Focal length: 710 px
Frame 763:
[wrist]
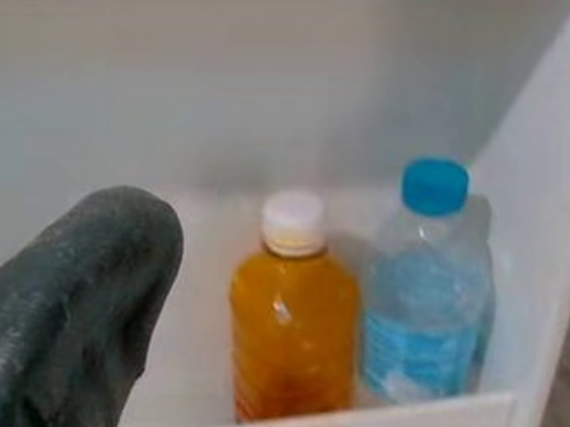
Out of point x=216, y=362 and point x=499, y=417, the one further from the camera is point x=216, y=362.
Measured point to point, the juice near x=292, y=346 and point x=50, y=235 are 10.3 inches apart.
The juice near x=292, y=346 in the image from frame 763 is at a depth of 13.1 inches.
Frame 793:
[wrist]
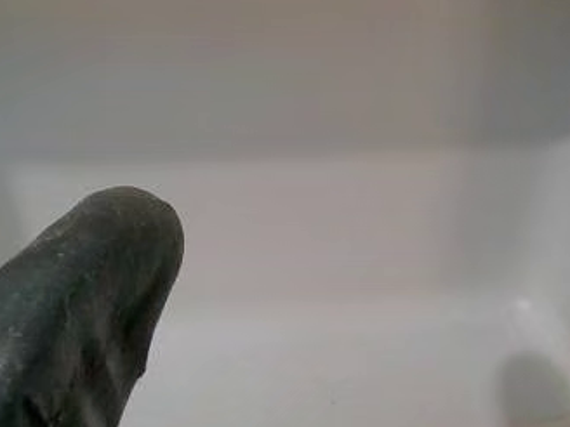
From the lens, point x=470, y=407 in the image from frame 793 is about 10.4 inches away.
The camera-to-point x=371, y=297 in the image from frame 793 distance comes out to 11.4 inches.
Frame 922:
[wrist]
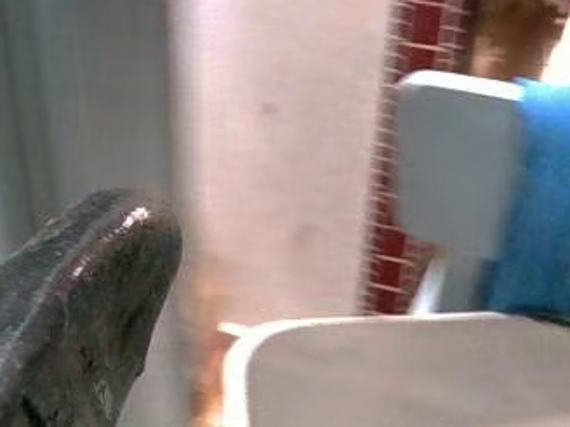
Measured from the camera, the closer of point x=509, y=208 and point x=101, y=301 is point x=101, y=301.
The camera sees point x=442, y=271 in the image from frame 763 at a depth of 12.6 inches.
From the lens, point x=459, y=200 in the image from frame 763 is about 11.9 inches away.
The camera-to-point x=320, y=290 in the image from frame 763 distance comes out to 13.0 inches.
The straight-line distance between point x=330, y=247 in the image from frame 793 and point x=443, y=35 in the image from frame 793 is 3.7 inches.
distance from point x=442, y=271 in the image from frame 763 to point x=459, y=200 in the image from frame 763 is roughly 1.5 inches
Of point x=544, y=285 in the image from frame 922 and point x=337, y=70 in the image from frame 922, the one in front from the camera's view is point x=544, y=285 in the image from frame 922.
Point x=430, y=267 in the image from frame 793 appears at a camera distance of 11.2 inches.
